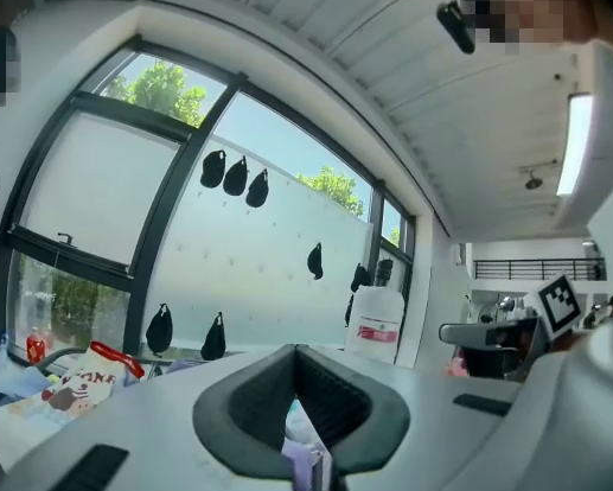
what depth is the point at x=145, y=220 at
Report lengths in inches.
27.0 inches
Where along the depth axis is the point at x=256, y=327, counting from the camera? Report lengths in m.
1.035 meters
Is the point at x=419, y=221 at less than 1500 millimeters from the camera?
no
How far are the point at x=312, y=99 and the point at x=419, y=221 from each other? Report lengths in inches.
83.4 inches
